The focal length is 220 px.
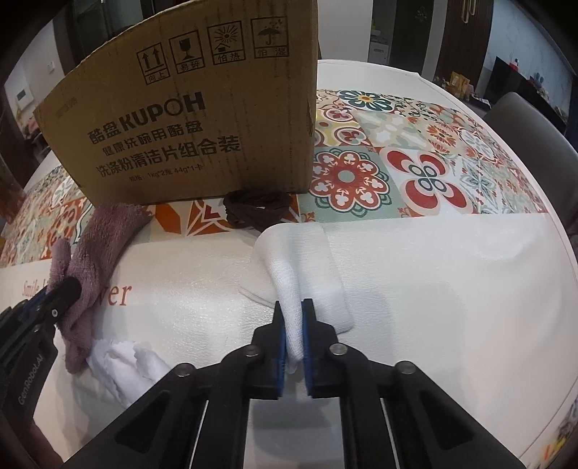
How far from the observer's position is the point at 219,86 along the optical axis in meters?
0.092

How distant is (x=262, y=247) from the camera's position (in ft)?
0.439

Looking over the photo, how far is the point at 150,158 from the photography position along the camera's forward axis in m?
0.130

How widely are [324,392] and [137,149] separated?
7.20 inches

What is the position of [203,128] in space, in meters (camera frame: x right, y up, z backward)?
(-0.055, 0.074, -0.116)

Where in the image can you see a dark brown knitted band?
[258,207]

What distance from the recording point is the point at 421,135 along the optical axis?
23.5 centimetres

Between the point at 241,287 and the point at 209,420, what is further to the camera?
the point at 241,287

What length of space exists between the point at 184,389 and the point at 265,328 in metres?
0.049

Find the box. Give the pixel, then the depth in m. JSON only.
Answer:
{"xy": [188, 119], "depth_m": 0.108}

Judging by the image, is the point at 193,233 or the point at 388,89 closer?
the point at 193,233

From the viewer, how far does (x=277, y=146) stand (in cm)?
13.3

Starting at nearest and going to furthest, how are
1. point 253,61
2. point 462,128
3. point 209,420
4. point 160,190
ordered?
point 209,420
point 253,61
point 160,190
point 462,128

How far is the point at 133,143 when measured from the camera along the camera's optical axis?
0.378 feet

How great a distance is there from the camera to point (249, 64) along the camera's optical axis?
0.268ft

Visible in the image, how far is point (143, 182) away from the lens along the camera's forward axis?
0.151m

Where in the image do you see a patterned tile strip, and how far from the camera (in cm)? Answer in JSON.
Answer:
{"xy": [415, 169], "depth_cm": 19.6}

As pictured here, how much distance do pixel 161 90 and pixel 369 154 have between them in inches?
7.67

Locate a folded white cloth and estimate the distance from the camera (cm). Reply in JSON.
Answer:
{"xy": [307, 267], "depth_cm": 13.7}

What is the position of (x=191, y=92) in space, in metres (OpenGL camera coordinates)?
(-0.056, 0.087, -0.092)

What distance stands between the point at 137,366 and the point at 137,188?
0.144m
